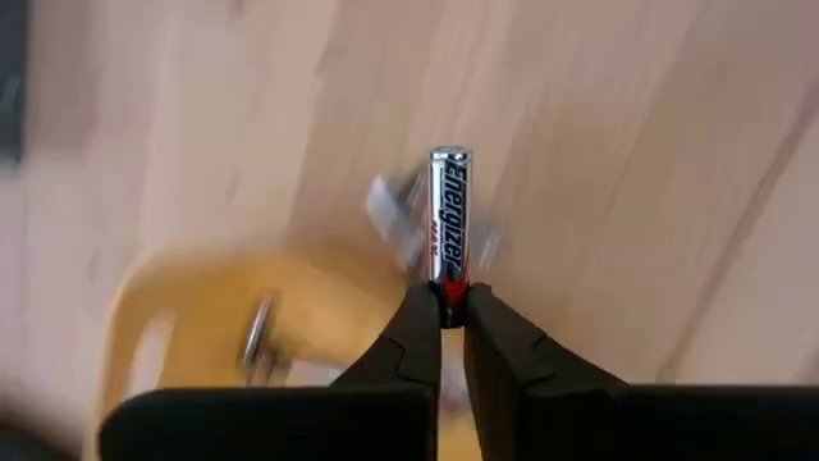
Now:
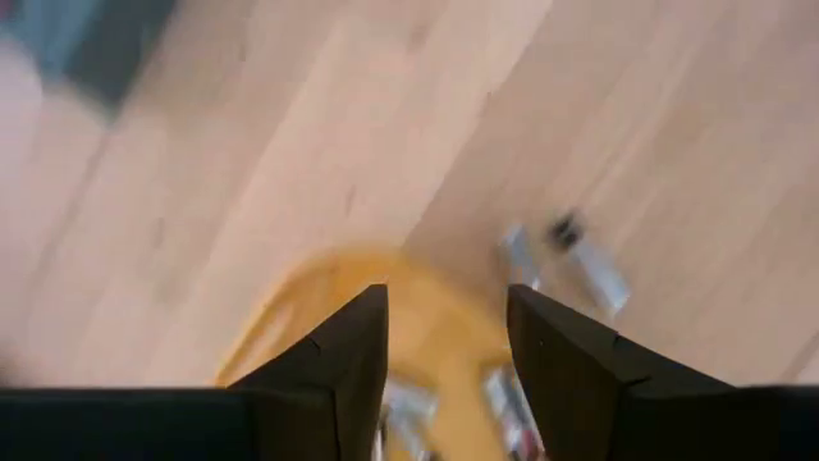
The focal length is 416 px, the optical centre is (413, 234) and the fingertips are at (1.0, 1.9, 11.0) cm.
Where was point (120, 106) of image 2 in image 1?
[22, 160]
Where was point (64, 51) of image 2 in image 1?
out of view
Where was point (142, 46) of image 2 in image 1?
[15, 101]
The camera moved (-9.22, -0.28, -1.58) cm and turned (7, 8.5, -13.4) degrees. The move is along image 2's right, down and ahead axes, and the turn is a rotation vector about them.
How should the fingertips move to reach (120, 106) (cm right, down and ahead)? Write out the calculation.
Same point in image 1: (22, 160)
Lens distortion: small
With the camera's turn undone = (22, 160) rotated by (-7, -8.5, 13.4) degrees = (-70, 96)
Disparity in x = -70 - 120 = -190 px
Pixels from centre = -70 - 413 = -483 px
Depth = (focal length * move right - pixels from centre * move ahead) / disparity = (416 * (-9.22) - (-483) * (-1.58)) / (-190) = (-3835.52 - 763.14) / (-190) = -4598.66 / (-190) = 24.2 cm
Right of the camera: about -17.2 cm
Down from the camera: about -7.5 cm
From the fingertips = (right, down, depth) - fingertips = (-17.2, -7.5, 24.2) - (1.0, 1.9, 11.0) = (-18.2, -9.4, 13.2) cm
Would closing now pinch that exact spot? no
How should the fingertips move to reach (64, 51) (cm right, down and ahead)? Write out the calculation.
Same point in image 1: out of view, so can't triangulate
Depth: about 19.9 cm
Right of the camera: about -16.9 cm
Down from the camera: about -8.9 cm
From the fingertips = (right, down, depth) - fingertips = (-16.9, -8.9, 19.9) - (1.0, 1.9, 11.0) = (-17.9, -10.8, 8.9) cm
Would closing now pinch that exact spot? no
